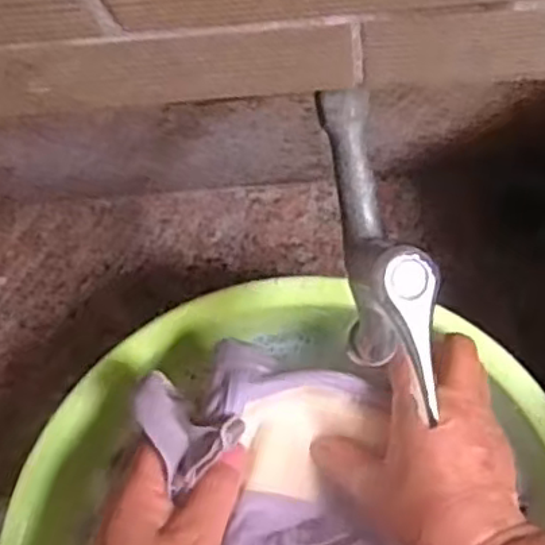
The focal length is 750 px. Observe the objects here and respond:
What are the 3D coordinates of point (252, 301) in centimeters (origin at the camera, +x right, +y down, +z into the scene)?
(-1.0, 1.8, 47.7)

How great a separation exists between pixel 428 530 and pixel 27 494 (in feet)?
0.79

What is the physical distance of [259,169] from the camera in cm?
58.3

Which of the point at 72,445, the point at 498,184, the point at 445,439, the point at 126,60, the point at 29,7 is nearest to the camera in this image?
the point at 29,7

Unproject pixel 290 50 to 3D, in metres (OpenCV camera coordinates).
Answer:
(0.007, -0.073, 0.249)

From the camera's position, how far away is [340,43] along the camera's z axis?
0.25 m

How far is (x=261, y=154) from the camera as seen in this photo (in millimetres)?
553

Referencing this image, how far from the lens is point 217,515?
38.4 centimetres

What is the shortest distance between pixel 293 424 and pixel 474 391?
4.16 inches

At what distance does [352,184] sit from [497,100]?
0.20 m

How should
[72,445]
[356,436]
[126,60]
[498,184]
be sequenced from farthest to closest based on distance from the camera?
1. [498,184]
2. [72,445]
3. [356,436]
4. [126,60]

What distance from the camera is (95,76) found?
26.3 cm

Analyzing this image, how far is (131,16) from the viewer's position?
0.23 meters

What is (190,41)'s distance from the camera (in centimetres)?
24.5

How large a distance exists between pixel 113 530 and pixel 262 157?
0.941 ft

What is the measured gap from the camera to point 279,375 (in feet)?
1.34

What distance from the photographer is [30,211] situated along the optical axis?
64.5 centimetres

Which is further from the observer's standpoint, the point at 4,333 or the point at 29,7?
the point at 4,333

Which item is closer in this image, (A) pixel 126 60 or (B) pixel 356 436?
(A) pixel 126 60

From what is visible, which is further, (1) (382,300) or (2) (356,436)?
(2) (356,436)

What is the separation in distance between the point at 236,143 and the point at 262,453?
21.6 centimetres

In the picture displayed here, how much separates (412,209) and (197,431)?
28.7 centimetres

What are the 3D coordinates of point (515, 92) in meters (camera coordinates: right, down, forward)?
(0.152, -0.112, 0.450)
